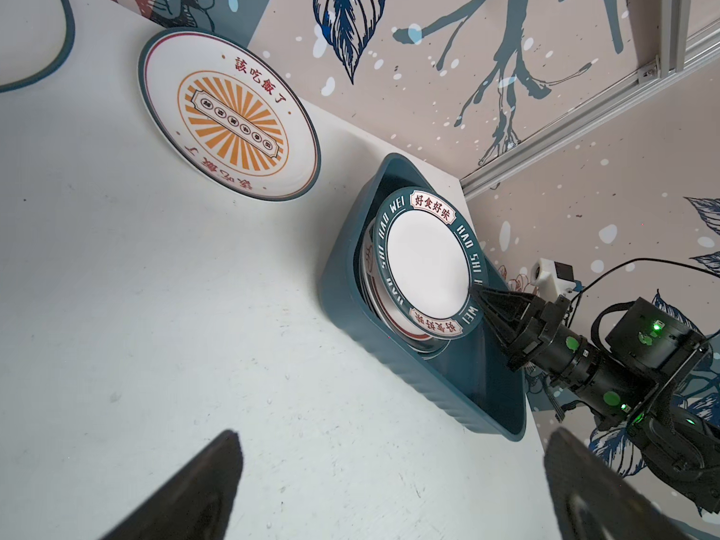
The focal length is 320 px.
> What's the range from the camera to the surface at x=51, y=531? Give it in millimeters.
~184 mm
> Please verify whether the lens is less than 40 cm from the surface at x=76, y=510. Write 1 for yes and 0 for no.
1
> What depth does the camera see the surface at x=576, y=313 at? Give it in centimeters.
~60 cm
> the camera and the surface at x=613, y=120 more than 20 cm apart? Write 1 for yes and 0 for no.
1
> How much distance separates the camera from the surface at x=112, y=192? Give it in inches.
~10 in
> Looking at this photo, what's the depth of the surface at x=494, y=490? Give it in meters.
~0.45 m
